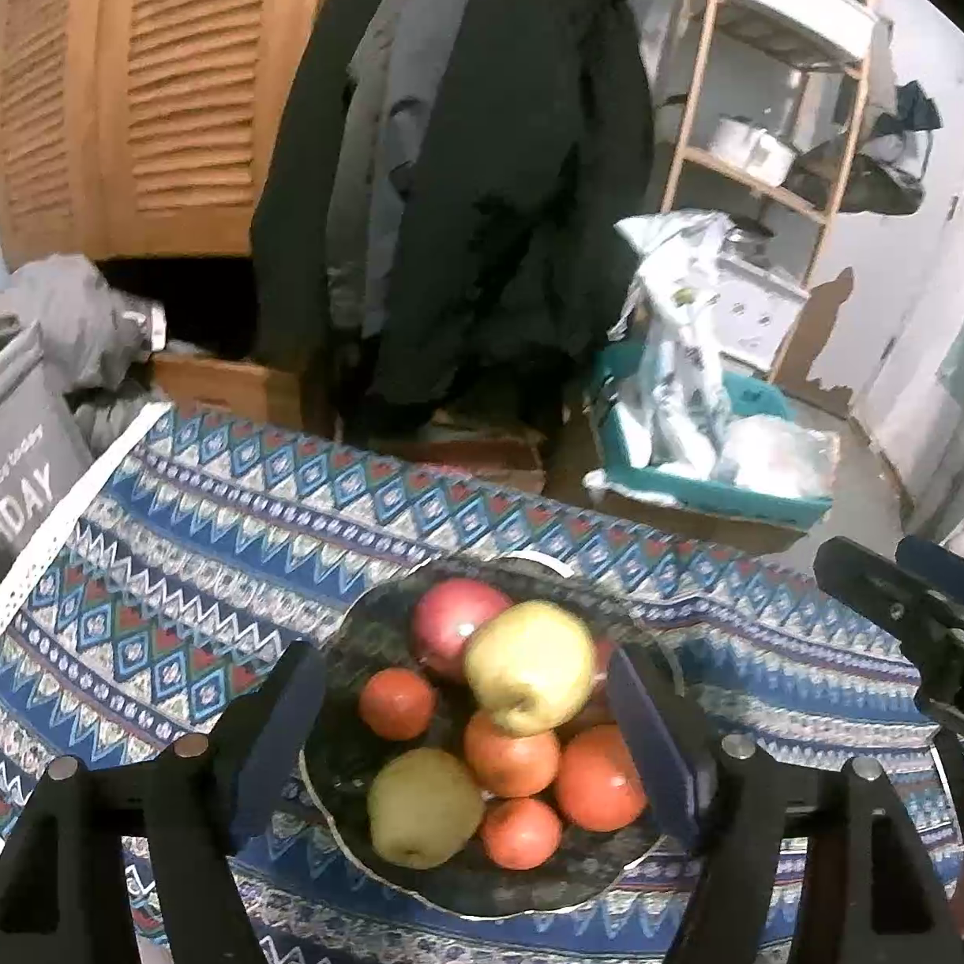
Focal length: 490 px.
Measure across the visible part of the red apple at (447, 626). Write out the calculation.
True size ~ 6.6 cm
Opposite edges: (421, 663), (480, 581)
Size in the image = sqrt((480 - 421)**2 + (663 - 581)**2) = 101 px
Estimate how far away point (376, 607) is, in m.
0.312
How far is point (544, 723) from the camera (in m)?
0.216
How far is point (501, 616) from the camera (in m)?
0.247
